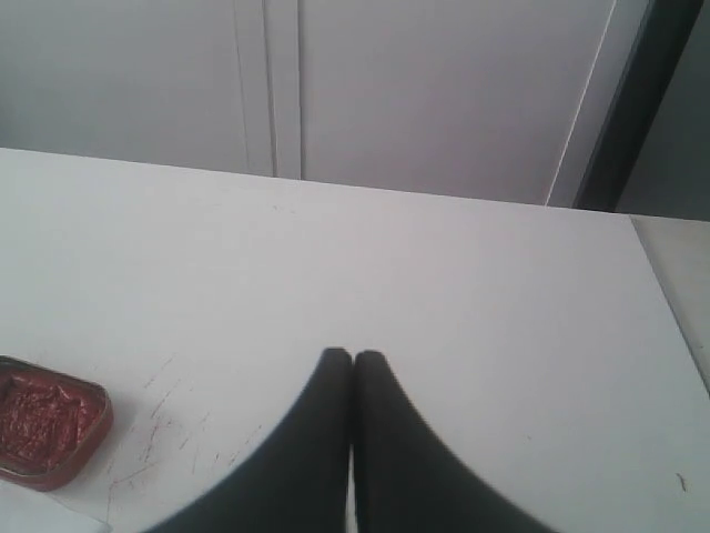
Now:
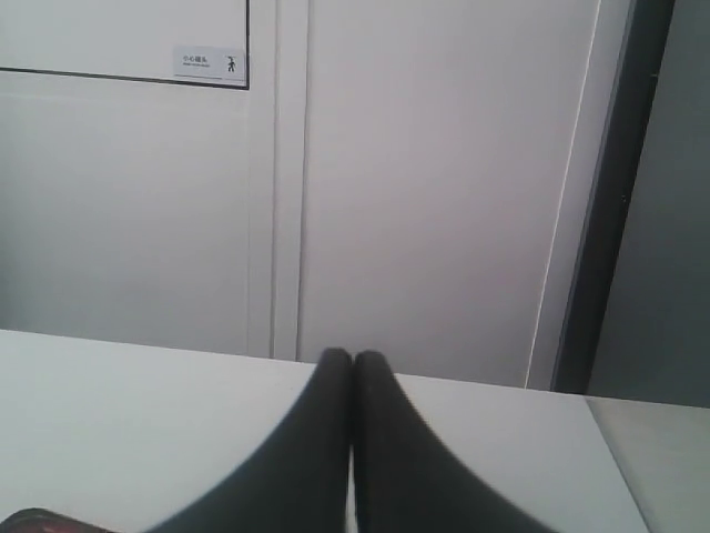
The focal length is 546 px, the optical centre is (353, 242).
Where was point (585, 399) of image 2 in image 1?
[630, 218]
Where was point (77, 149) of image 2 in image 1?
out of view
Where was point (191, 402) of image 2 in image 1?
[176, 231]
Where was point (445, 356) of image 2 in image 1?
[463, 167]
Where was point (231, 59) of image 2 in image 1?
out of view
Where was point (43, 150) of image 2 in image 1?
out of view
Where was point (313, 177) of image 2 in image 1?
out of view
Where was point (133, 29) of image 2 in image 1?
out of view
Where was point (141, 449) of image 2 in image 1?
[122, 286]
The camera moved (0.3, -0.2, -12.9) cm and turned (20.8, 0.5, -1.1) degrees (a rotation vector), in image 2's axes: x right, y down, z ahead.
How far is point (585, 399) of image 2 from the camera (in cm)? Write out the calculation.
In image 1: (630, 218)
Lens distortion: small
Without the rotation = (630, 218) rotated by (-20.8, -0.5, 1.1) degrees = (637, 428)
Disparity in x = 637 - 585 = 52 px
Pixels from centre = 637 - 353 = 284 px
Depth = (focal length * move right - pixels from centre * move ahead) / disparity = (546 * 0.3 - 284 * (-12.9)) / 52 = (163.8 - (-3663.6)) / 52 = 3827.4 / 52 = 73.6 cm
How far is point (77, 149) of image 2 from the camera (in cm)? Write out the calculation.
In image 1: out of view, so can't triangulate
Depth by eye ~ 110.6 cm
